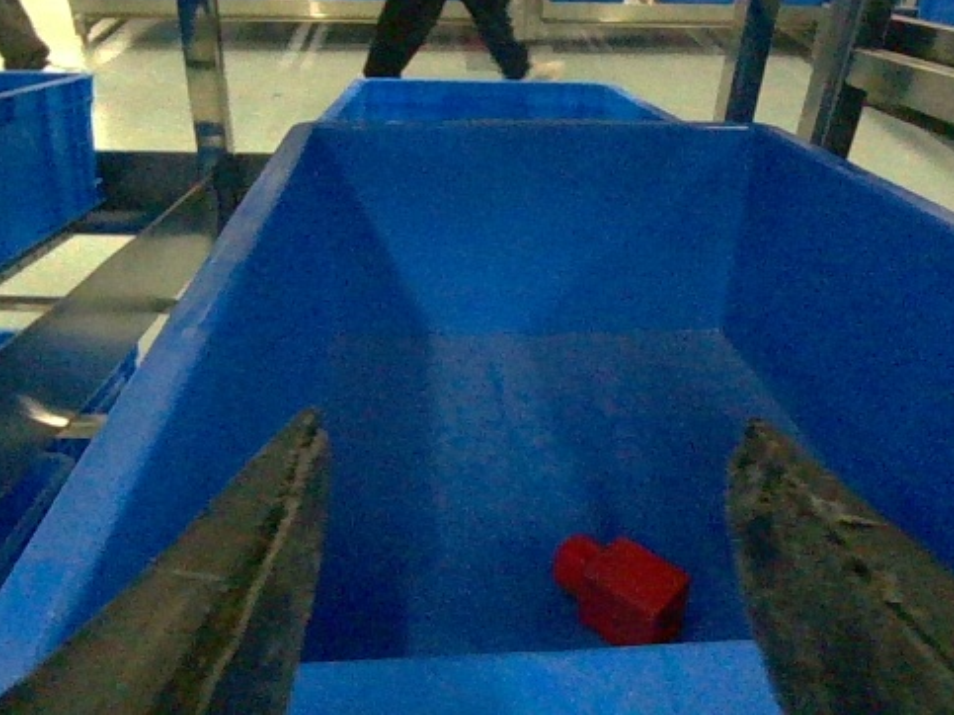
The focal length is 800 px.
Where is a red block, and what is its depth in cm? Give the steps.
Position in the image: (623, 589)
Endpoints: (564, 588), (686, 594)
Apparent span = √((686 - 564)² + (594 - 588)²) = 122 px
Physical span ≈ 5.6 cm
Depth = focal length · physical span / apparent span = 800 · 5.6 / 122 = 36.7 cm
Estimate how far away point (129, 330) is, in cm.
69.1
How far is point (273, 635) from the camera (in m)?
0.079
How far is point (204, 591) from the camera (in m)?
0.068
